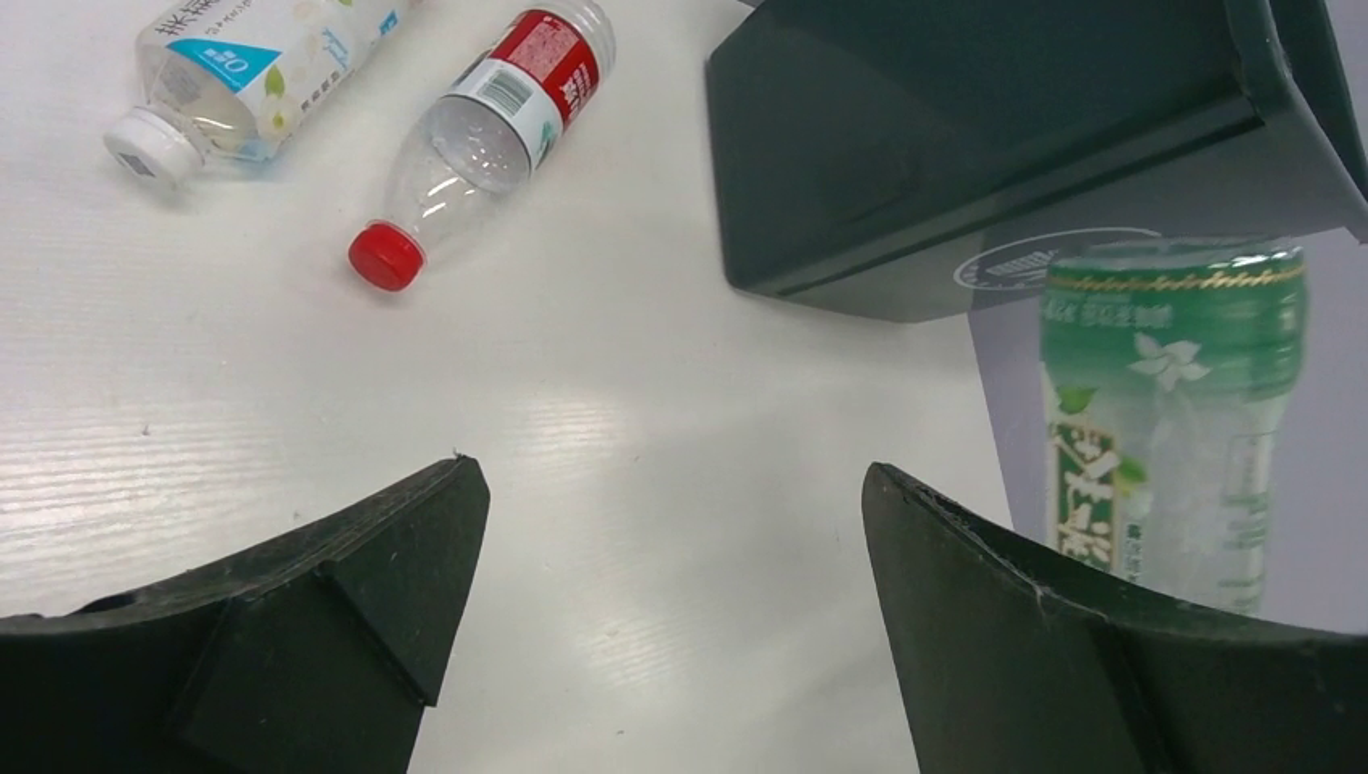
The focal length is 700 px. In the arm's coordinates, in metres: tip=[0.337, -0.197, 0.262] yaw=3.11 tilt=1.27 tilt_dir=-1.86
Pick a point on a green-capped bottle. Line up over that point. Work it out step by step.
Green-capped bottle: at (1170, 313)
Going straight down, the gripper lands at: (353, 543)
Offset right in the image ≈ 0.112 m
Offset up in the image ≈ 0.047 m
Image right, in the arm's axes = (cos(yaw), sin(yaw)) = (cos(3.11), sin(3.11)) = (-1.000, 0.032)
Image up, in the arm's axes = (-sin(yaw), cos(yaw)) = (-0.032, -1.000)
Move = offset right × image right + offset up × image up = 0.112 × (-1.000, 0.032) + 0.047 × (-0.032, -1.000) = (-0.114, -0.043) m
Goal = tip + move = (0.337, -0.197) + (-0.114, -0.043) = (0.223, -0.240) m
Length of the move = √((-0.114)² + (-0.043)²) = 0.122 m
Lined up already (within 0.02 m)? 0.122 ≥ 0.02, so no
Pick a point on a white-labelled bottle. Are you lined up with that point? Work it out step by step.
White-labelled bottle: at (481, 137)
Going straight down, the gripper lands at: (353, 543)
Offset right in the image ≈ 0.019 m
Offset up in the image ≈ 0.207 m
Image right, in the arm's axes = (cos(yaw), sin(yaw)) = (cos(3.11), sin(3.11)) = (-1.000, 0.032)
Image up, in the arm's axes = (-sin(yaw), cos(yaw)) = (-0.032, -1.000)
Move = offset right × image right + offset up × image up = 0.019 × (-1.000, 0.032) + 0.207 × (-0.032, -1.000) = (-0.026, -0.206) m
Goal = tip + move = (0.337, -0.197) + (-0.026, -0.206) = (0.311, -0.403) m
Length of the move = √((-0.026)² + (-0.206)²) = 0.208 m
Lined up (within 0.02 m)? 0.208 ≥ 0.02, so no
